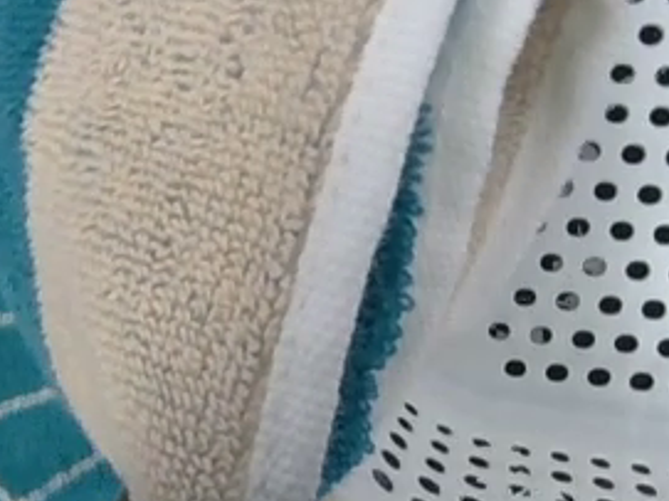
The real-world distance between point (124, 294) and point (198, 452) is approximately two centimetres.
Point (297, 139) sits eleven centimetres from the camera.
The distance from the camera to point (211, 366) is ten centimetres.
Seen from the camera, point (270, 430) lies at a depth of ten centimetres.
Of point (198, 452) and point (615, 398), the more distant from the viewpoint is point (615, 398).
Seen from the camera, point (124, 294) lies at a depth of eleven centimetres.
Measured point to point, point (615, 398) and point (270, 430) are twenty-one centimetres apart.
